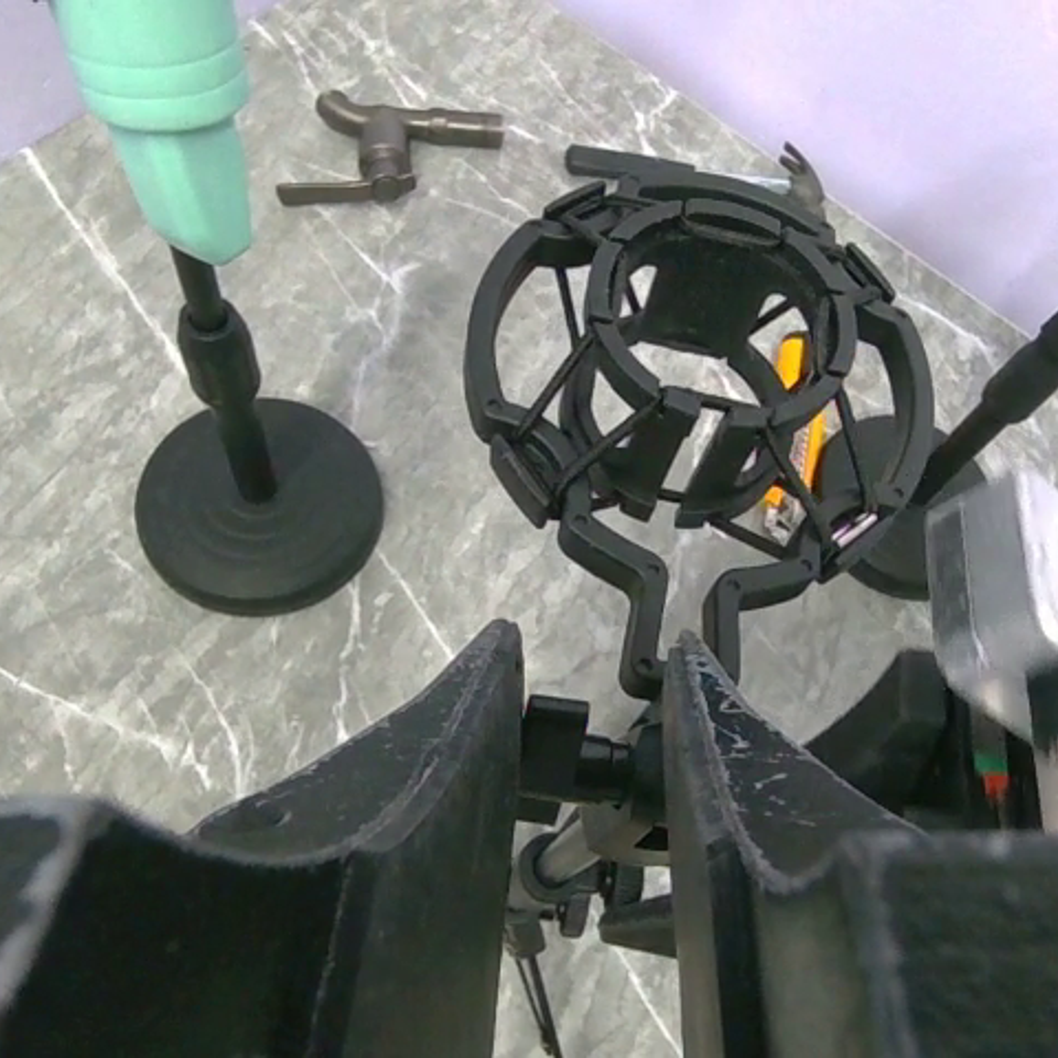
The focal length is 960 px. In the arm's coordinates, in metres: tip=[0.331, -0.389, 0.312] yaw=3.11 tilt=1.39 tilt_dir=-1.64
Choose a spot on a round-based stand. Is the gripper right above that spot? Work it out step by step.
Round-based stand: at (254, 560)
Where the gripper would land: (468, 899)
Error right in the picture ≈ -0.109 m
Error up in the picture ≈ 0.136 m
Picture right, in the arm's axes = (cos(yaw), sin(yaw)) = (cos(3.11), sin(3.11)) = (-1.000, 0.032)
Picture up, in the arm's axes = (-sin(yaw), cos(yaw)) = (-0.032, -1.000)
Move = error right · picture right + error up · picture up = -0.109 · (-1.000, 0.032) + 0.136 · (-0.032, -1.000) = (0.105, -0.139) m
Goal = tip + move = (0.331, -0.389) + (0.105, -0.139) = (0.436, -0.528) m
Length of the move = √(0.105² + (-0.139)²) = 0.174 m
Lined up (within 0.02 m)? 0.174 ≥ 0.02, so no
